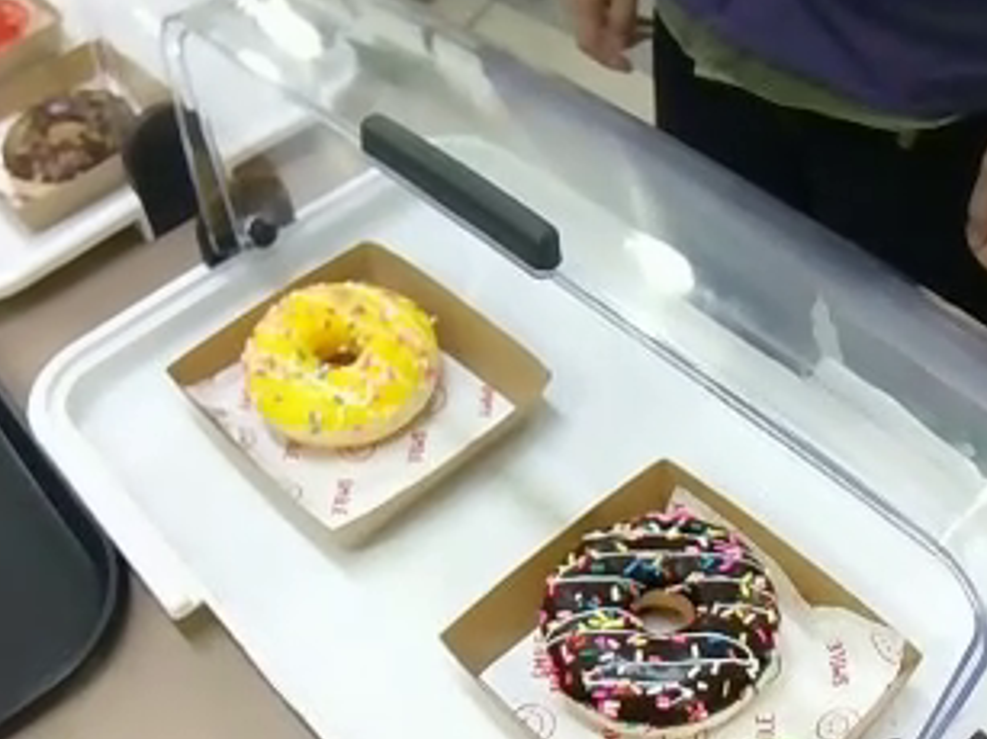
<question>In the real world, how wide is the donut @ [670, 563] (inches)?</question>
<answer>Around 3.6 inches</answer>
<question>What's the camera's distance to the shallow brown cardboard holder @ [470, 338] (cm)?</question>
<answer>Around 56.0 centimetres</answer>
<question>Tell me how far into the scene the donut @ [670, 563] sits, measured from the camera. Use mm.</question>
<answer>Around 449 millimetres</answer>
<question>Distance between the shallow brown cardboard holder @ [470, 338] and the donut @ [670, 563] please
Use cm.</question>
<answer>Around 16.6 centimetres</answer>
